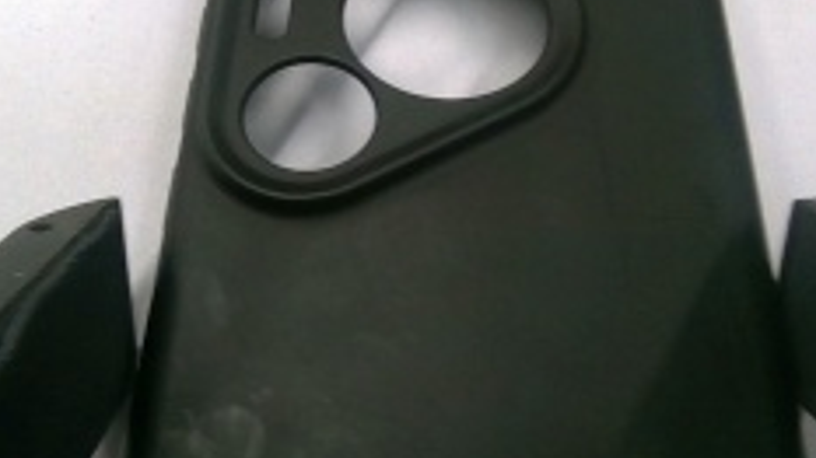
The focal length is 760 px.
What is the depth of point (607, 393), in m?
0.085
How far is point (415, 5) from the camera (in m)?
0.123
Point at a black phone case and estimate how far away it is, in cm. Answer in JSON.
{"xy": [467, 456], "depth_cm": 8.2}
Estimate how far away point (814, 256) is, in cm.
8.0
